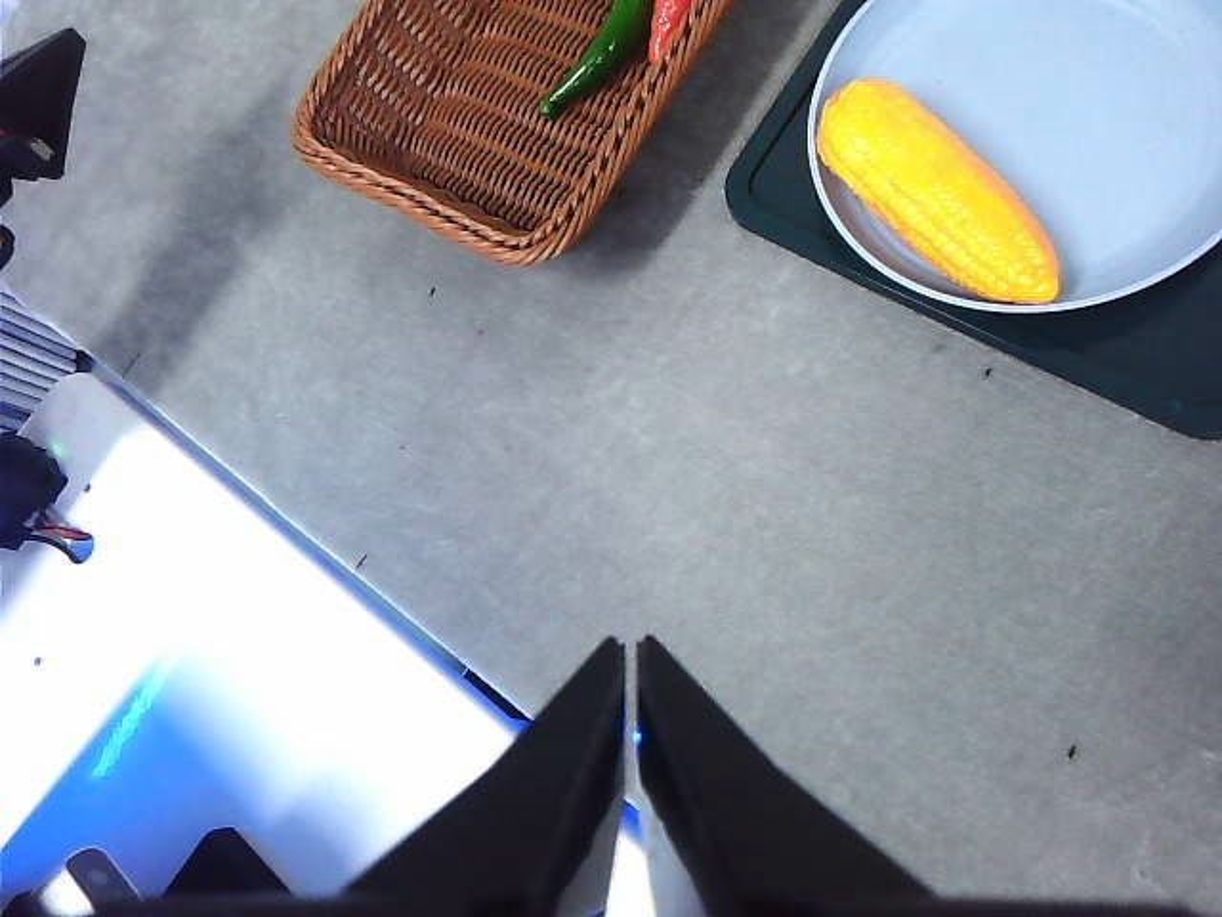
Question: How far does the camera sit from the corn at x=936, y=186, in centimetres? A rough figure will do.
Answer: 37 cm.

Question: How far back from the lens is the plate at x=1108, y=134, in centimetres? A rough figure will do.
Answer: 40 cm.

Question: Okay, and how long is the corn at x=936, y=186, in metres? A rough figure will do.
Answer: 0.13 m.

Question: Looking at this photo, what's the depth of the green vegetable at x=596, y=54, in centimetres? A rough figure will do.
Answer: 46 cm.

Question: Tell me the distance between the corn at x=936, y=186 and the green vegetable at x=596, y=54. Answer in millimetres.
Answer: 201 mm.

